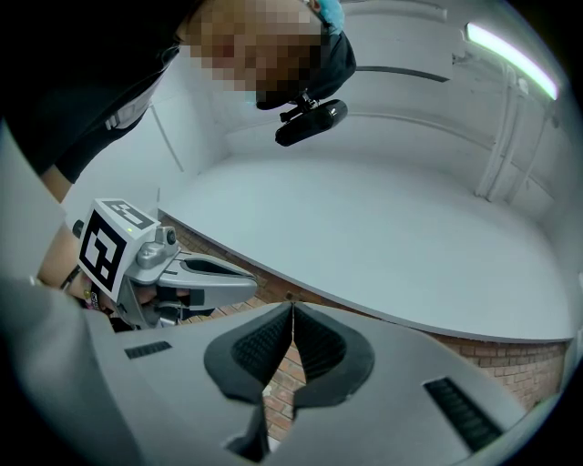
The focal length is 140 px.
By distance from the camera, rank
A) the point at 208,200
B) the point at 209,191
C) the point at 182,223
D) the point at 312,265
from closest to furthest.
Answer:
the point at 312,265 → the point at 182,223 → the point at 208,200 → the point at 209,191

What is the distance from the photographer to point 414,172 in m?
1.060

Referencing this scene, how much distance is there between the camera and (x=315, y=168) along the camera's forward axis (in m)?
1.323

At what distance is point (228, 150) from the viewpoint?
2486 millimetres

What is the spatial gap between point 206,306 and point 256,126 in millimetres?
2549

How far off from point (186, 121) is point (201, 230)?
2246mm

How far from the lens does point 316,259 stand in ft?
2.091

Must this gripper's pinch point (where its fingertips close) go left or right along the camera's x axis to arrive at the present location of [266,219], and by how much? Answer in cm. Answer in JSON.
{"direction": "left", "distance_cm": 16.6}

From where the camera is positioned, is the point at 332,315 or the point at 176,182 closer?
the point at 332,315

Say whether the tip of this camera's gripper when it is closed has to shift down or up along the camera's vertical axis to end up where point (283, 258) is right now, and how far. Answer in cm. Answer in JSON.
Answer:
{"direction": "down", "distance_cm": 7.8}

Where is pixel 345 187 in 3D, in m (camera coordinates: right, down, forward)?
(0.422, -0.361, 1.020)

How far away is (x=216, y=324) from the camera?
0.063 meters

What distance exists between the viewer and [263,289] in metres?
0.719

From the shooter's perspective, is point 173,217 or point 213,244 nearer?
point 213,244

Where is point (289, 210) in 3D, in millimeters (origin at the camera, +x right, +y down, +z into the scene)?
(-21, -149, 925)

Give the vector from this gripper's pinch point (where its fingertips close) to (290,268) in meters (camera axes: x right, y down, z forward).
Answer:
(-0.004, 0.114, 0.526)

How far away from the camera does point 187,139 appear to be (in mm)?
1743

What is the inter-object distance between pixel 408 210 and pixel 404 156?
1.051 metres

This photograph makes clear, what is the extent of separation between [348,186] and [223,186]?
134.1 centimetres

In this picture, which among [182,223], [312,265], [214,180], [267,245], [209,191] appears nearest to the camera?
[312,265]

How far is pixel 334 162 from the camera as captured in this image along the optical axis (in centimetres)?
138.0

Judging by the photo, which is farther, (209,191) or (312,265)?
(209,191)

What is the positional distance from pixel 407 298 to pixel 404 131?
67.03 inches

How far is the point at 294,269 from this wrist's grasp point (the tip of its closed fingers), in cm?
52.8

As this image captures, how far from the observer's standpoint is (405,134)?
3.504ft

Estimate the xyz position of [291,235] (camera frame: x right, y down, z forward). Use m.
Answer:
(-0.008, 0.016, 0.772)

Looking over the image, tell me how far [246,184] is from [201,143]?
174.7cm
